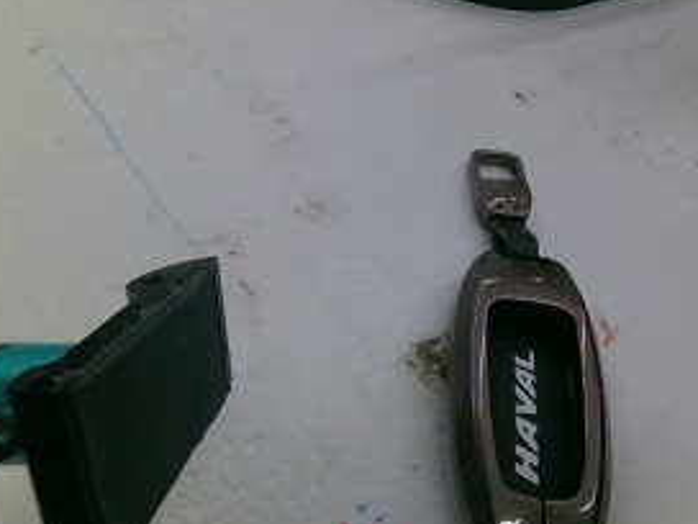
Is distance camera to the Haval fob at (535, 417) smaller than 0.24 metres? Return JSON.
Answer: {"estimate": true}
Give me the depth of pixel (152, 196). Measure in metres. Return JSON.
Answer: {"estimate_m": 0.207}
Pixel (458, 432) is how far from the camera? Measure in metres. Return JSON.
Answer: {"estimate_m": 0.140}
